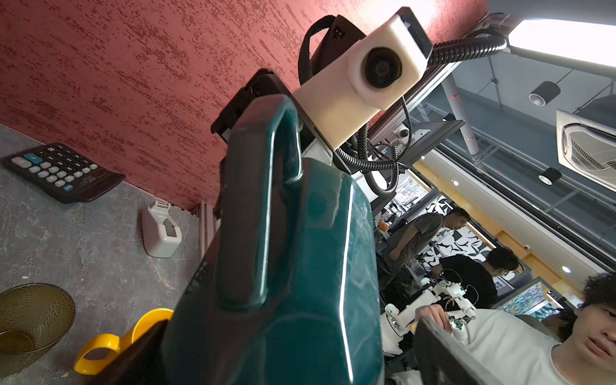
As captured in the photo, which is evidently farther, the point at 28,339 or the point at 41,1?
the point at 41,1

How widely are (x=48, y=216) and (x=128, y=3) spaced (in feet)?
1.283

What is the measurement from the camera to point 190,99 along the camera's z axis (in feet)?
1.881

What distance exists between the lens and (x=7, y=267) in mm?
309

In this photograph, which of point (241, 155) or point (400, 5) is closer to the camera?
point (241, 155)

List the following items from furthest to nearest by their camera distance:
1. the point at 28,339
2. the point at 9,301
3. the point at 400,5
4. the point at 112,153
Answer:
1. the point at 400,5
2. the point at 112,153
3. the point at 28,339
4. the point at 9,301

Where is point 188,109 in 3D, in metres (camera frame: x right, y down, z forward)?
(-0.294, -0.192, 0.583)

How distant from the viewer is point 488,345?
2.907 feet

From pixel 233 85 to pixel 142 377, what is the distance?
0.611 m

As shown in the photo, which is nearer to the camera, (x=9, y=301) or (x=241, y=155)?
(x=241, y=155)

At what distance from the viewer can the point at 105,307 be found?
36.8 cm

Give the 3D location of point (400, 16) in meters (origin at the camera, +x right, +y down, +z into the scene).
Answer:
(0.047, -0.085, 0.129)

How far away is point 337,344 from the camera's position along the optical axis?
0.066 m

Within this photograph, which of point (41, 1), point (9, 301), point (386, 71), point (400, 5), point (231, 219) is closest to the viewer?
point (231, 219)

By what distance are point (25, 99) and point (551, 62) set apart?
1124mm

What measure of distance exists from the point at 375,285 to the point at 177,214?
648 millimetres

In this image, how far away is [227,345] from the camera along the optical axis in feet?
0.203

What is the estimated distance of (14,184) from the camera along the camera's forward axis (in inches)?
14.89

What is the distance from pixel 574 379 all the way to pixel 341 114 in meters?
1.055

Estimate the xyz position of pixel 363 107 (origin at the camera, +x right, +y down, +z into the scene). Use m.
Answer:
(0.035, -0.051, 0.159)

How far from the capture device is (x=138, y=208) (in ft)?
1.777

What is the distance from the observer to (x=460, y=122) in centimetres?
68.4

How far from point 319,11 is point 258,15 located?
0.142 m
